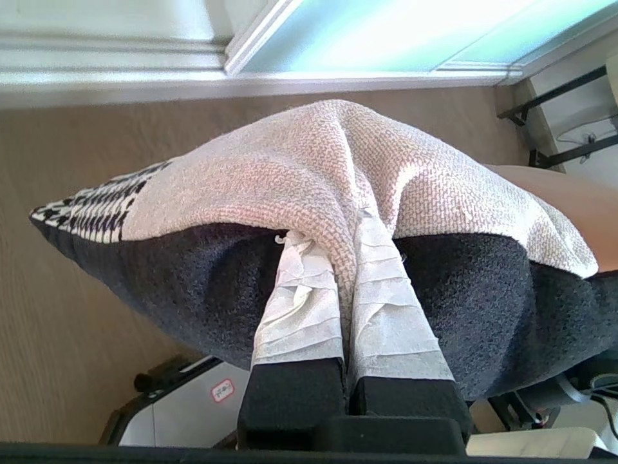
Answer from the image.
[request] Is the spot at pixel (35, 403) set back farther from the camera than the spot at pixel (102, 126)?
1) No
2) Yes
[reply] 1
[request] Is the spot at pixel (534, 123) set back farther from the camera than the spot at pixel (58, 410)?
1) Yes
2) No
[reply] 1
[request] Verify: the spot at pixel (0, 323) has smaller depth from the camera than the spot at pixel (125, 388).
1) No
2) Yes
[reply] 2
